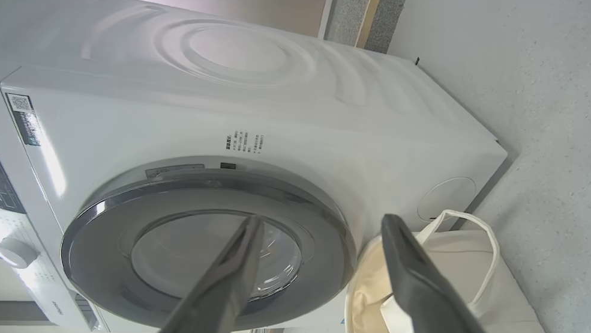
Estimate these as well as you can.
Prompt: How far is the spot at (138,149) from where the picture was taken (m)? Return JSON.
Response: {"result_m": 0.405}

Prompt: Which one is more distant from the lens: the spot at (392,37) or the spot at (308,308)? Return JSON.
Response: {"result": "spot at (392,37)"}

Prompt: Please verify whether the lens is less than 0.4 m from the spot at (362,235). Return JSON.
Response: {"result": false}

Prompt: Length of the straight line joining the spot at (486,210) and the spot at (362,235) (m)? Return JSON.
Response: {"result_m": 0.248}

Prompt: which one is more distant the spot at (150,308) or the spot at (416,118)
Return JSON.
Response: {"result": "spot at (150,308)"}

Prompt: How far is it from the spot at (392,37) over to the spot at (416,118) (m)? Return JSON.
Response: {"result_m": 0.590}

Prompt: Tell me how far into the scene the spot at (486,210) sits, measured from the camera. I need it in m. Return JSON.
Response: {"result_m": 0.535}

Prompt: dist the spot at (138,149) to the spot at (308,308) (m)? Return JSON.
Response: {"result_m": 0.446}

